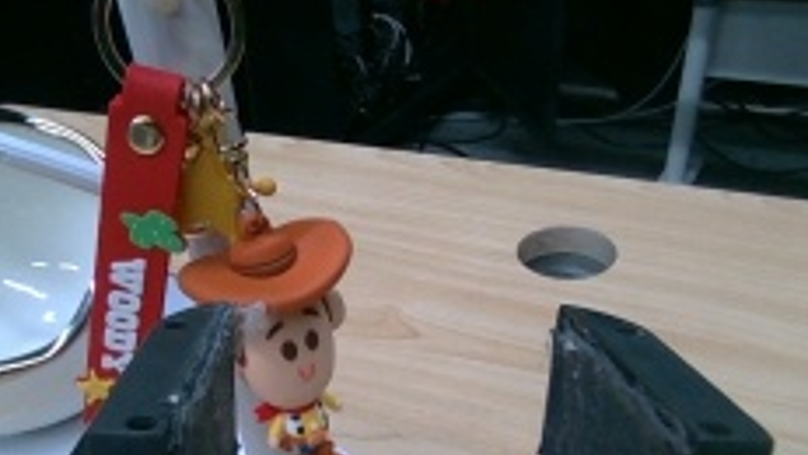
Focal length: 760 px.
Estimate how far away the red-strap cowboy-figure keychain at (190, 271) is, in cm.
18.0
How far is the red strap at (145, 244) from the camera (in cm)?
18.1
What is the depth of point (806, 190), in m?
1.54
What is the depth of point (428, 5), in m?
1.86
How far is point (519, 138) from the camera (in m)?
1.84
